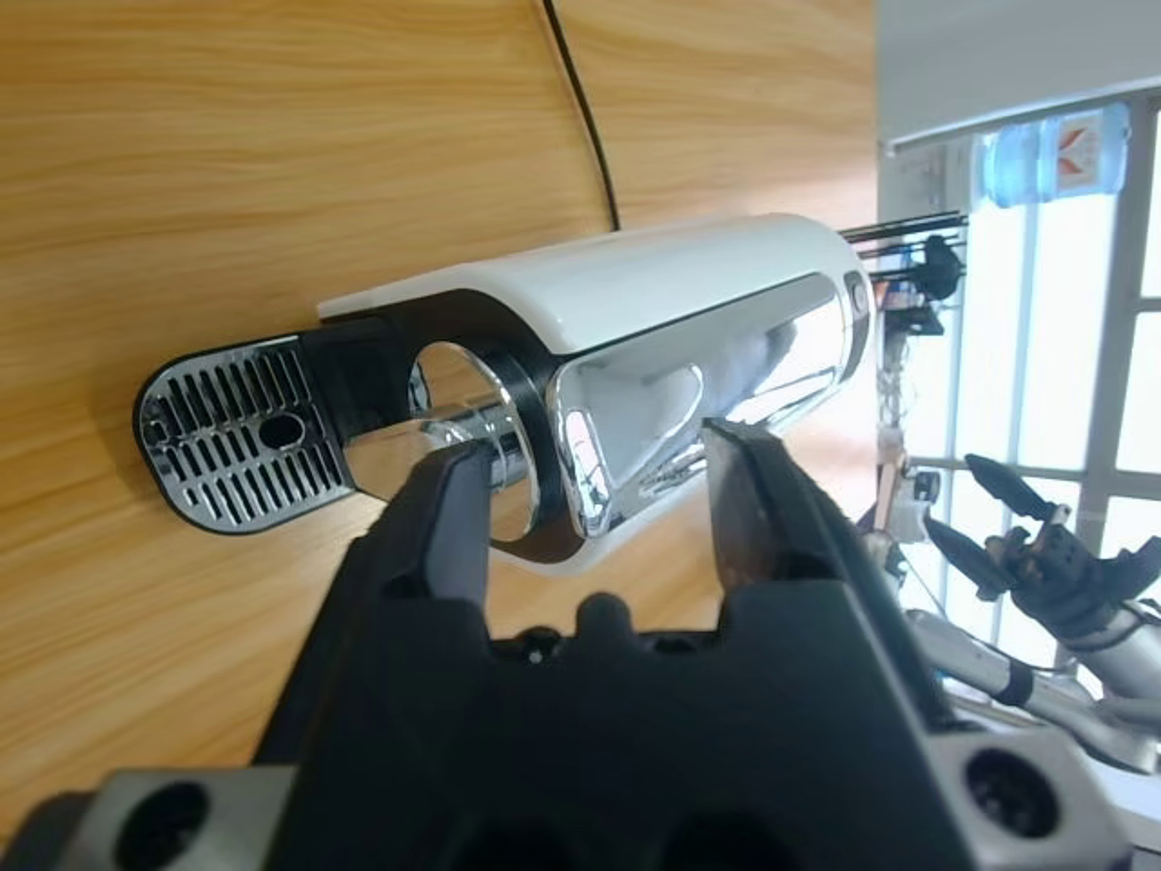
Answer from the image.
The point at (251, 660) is 0.0 inches above the tabletop.
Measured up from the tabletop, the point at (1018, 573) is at 10.1 inches.
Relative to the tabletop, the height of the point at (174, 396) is 1.0 inches.
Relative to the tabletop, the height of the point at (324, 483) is 1.0 inches.
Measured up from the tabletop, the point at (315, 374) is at 1.1 inches.
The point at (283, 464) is 1.0 inches above the tabletop.
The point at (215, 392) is 1.0 inches above the tabletop.
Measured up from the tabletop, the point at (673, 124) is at 0.0 inches.
